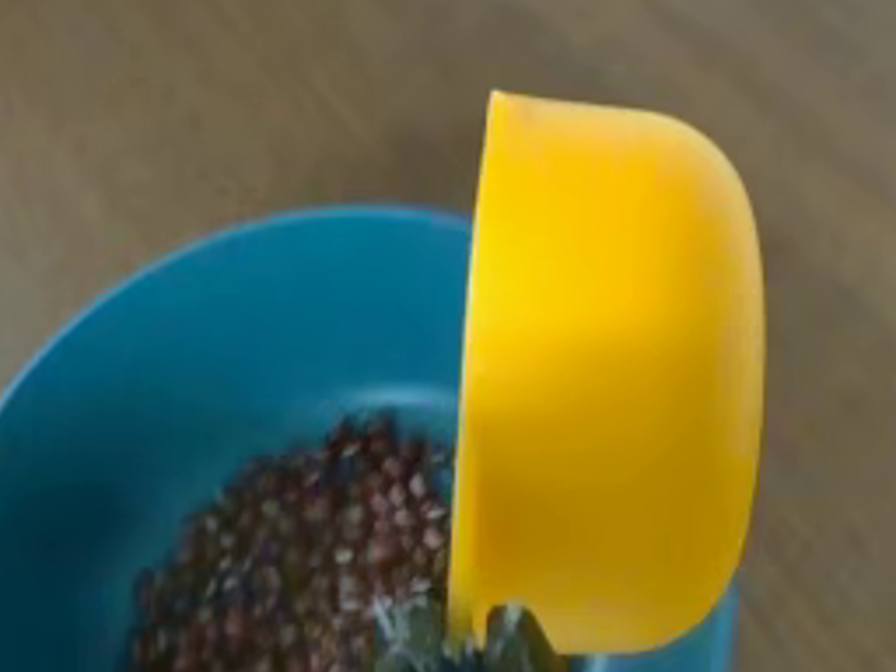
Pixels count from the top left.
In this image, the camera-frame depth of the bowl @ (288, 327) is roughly 296 mm.
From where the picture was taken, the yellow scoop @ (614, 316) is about 107 mm away.
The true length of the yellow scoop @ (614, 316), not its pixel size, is 56 mm.
